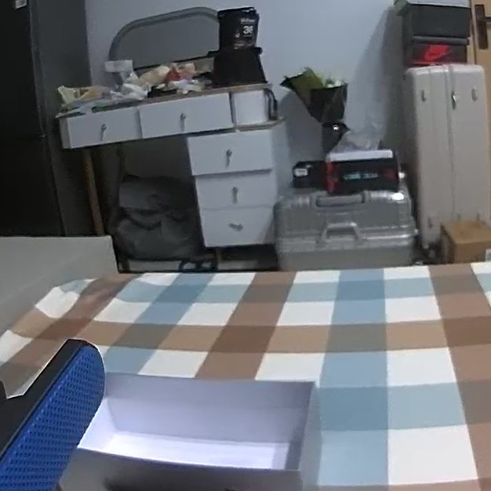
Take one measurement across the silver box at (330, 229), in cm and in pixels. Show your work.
True span: about 47.2 cm
Edges: (276, 232), (416, 226)
Apparent span = sqrt((416 - 276)^2 + (232 - 226)^2) = 140 px
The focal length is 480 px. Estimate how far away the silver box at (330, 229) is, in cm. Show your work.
Depth = focal length * true span / apparent span = 480 * 47.2 / 140 = 161.8 cm
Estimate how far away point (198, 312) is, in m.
0.601
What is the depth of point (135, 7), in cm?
218.9
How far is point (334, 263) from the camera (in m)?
1.634
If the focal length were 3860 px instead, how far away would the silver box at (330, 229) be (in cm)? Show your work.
Depth = focal length * true span / apparent span = 3860 * 47.2 / 140 = 1301.4 cm
